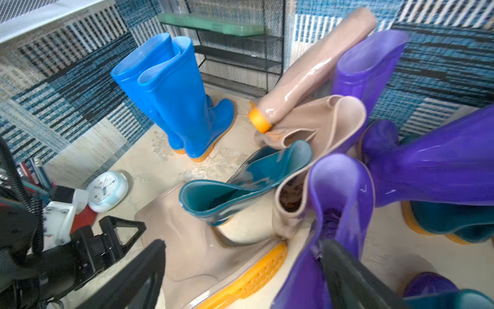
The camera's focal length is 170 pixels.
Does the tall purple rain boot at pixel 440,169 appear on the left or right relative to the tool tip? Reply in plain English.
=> With respect to the fingers, the tall purple rain boot at pixel 440,169 is located on the right.
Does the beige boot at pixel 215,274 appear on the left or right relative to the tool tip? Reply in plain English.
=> With respect to the fingers, the beige boot at pixel 215,274 is located on the left.
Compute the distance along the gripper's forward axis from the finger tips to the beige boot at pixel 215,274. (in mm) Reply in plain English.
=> For the fingertips to be even with the beige boot at pixel 215,274, the arm must advance 133 millimetres.
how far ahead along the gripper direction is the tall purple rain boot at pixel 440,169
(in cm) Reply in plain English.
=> The gripper's remaining advance to be level with the tall purple rain boot at pixel 440,169 is 15.7 centimetres.
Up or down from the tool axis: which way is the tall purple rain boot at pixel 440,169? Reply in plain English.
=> To aim directly at the tall purple rain boot at pixel 440,169, the end effector must shift, in its own frame, down.
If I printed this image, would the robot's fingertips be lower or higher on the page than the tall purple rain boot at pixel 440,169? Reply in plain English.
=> The robot's fingertips are lower in the image.
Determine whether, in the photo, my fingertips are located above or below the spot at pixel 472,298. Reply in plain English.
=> In the photo, the fingertips are above the spot at pixel 472,298.
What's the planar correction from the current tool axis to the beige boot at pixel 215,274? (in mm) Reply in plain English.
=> In the gripper's own frame, pointing the fingers straight at the beige boot at pixel 215,274 calls for a shift of 56 millimetres to the left and 246 millimetres down.
